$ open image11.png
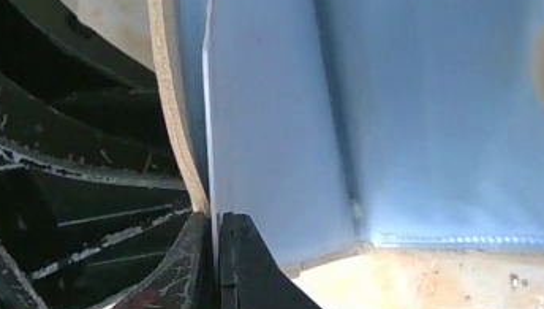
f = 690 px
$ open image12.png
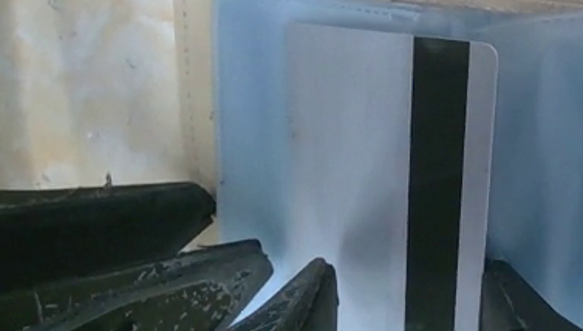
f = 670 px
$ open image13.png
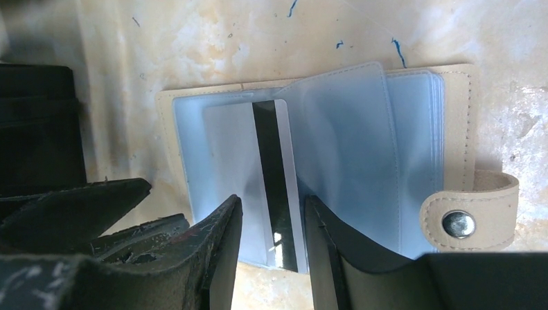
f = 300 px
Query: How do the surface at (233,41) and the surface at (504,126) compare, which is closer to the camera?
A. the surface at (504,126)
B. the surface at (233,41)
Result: A.
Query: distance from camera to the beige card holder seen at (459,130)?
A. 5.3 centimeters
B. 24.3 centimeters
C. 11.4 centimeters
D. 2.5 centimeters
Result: C.
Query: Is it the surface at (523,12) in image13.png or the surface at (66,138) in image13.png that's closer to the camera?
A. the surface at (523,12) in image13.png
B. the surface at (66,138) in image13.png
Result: A.
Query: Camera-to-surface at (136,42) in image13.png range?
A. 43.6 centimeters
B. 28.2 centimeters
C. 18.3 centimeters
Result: C.
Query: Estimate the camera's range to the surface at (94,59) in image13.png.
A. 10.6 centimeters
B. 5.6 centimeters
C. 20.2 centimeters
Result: C.
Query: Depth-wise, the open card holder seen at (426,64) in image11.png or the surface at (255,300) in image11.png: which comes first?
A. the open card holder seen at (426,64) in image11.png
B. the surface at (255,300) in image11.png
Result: B.
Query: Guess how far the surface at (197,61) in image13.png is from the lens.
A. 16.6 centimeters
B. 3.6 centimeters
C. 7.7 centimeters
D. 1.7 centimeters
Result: A.
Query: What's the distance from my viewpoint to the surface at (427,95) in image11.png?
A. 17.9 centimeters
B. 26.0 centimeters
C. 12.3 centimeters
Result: A.
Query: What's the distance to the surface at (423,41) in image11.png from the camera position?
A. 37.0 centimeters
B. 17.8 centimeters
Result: B.
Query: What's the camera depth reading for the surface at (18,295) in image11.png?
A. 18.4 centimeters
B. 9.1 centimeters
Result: A.
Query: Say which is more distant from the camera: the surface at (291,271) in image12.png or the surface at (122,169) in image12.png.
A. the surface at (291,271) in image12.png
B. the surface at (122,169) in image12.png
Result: B.
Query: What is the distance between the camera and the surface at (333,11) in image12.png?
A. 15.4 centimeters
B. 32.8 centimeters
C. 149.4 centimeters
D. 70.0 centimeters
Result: A.
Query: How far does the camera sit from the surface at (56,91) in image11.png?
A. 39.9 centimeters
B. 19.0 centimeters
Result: B.
